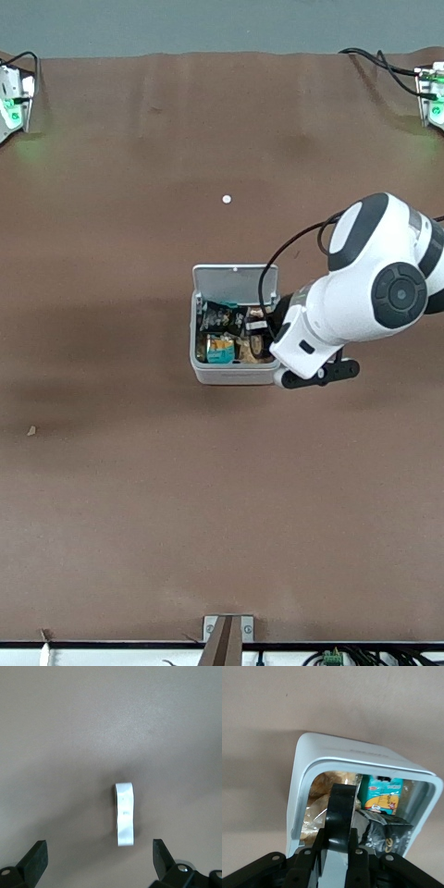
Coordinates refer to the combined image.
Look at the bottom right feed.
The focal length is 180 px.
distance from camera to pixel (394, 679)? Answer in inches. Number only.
9.3
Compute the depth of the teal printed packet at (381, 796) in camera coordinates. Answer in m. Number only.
0.185
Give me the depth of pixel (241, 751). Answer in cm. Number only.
23.6
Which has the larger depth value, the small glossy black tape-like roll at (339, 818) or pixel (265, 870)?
small glossy black tape-like roll at (339, 818)
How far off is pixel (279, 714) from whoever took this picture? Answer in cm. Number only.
22.6
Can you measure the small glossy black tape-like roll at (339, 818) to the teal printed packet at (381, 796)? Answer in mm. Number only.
70
